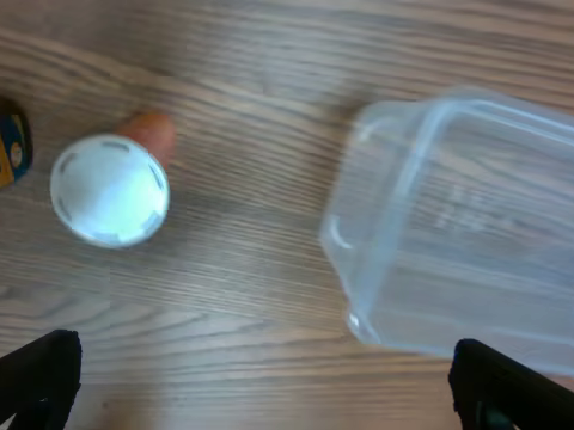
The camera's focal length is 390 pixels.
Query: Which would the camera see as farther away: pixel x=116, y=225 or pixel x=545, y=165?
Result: It would be pixel x=545, y=165.
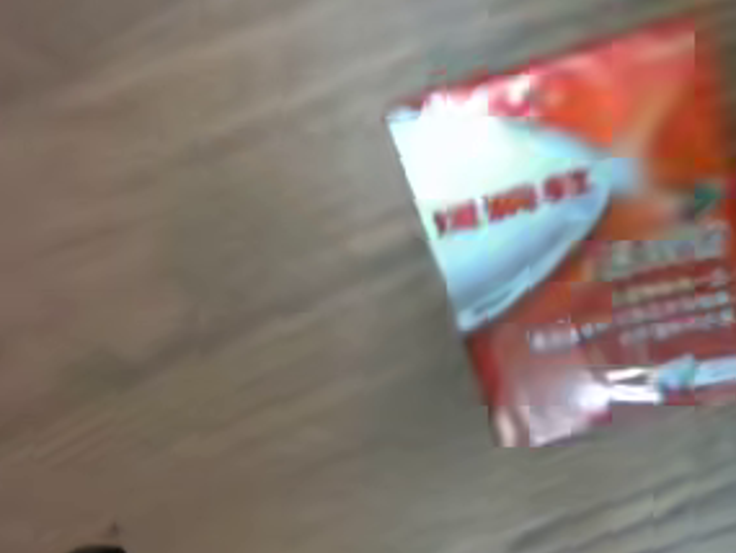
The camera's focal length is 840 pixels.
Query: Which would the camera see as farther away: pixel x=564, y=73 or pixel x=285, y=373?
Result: It would be pixel x=285, y=373.
